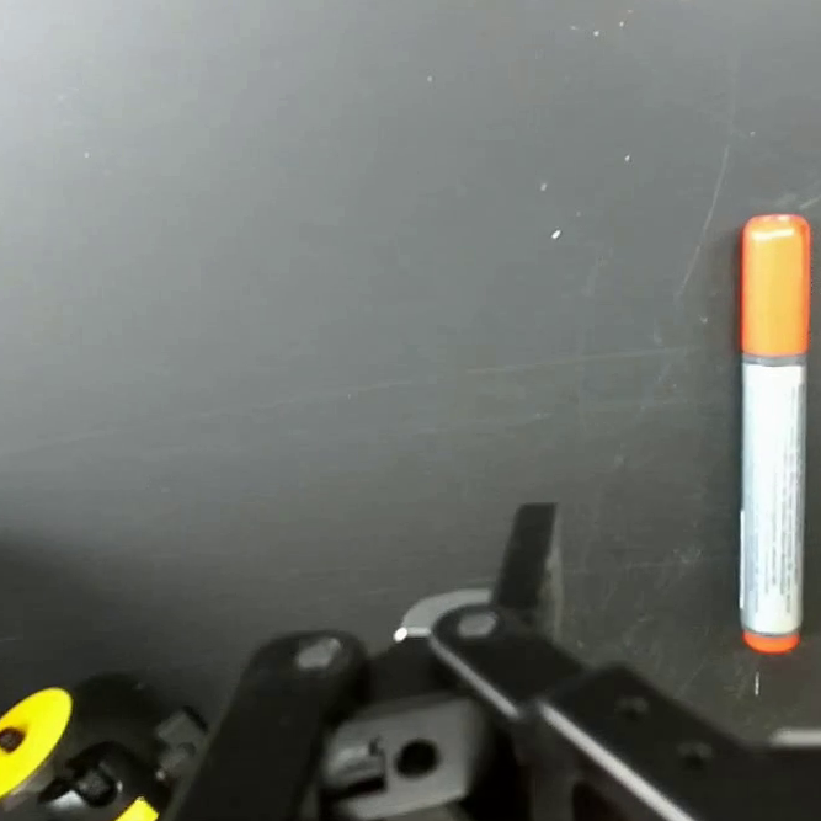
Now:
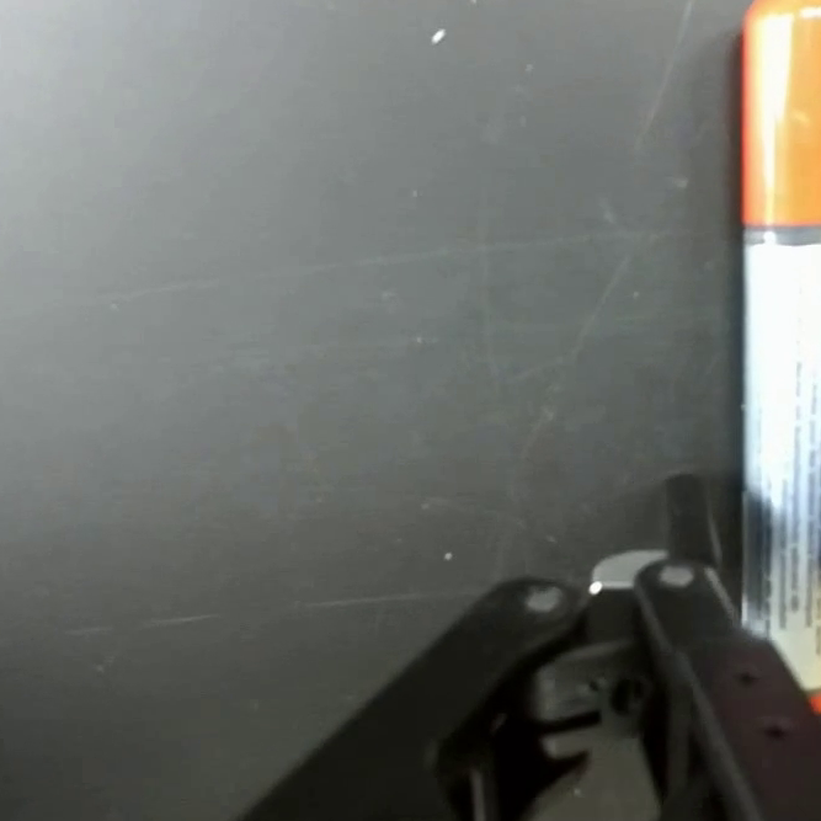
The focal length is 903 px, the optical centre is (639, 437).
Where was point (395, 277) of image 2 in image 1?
[524, 377]
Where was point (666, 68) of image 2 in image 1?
[695, 252]
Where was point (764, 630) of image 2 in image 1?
[754, 596]
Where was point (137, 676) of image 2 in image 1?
[349, 626]
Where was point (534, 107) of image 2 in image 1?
[614, 275]
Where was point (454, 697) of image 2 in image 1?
on the gripper
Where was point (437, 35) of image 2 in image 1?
[555, 233]
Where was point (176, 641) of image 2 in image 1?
[375, 604]
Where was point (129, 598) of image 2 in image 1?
[347, 577]
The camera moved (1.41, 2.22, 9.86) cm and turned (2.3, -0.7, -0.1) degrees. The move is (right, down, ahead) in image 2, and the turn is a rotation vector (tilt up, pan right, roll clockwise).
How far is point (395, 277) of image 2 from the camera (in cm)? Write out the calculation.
Same point in image 1: (524, 377)
Lens distortion: small
Corrected for the turn = (524, 377) rotated by (-2.3, 0.7, 0.1) degrees = (535, 413)
Disparity in x = 535 - 395 = 140 px
Pixels from centre = 535 - 639 = -104 px
Depth = (focal length × move right - pixels from centre × move ahead) / disparity = (903 × 1.41 - (-104) × 9.86) / 140 = (1273.23 - (-1025.44)) / 140 = 2298.67 / 140 = 16.4 cm
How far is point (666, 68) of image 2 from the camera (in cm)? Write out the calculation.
Same point in image 1: (695, 252)
Lens distortion: small
Corrected for the turn = (695, 252) rotated by (-2.3, 0.7, 0.1) degrees = (706, 289)
Disparity in y = 289 - 68 = 221 px
Pixels from centre = 289 - 437 = -148 px
Depth = (focal length × move down - pixels from centre × move ahead) / disparity = (903 × 2.22 - (-148) × 9.86) / 221 = (2004.66 - (-1459.28)) / 221 = 3463.94 / 221 = 15.7 cm
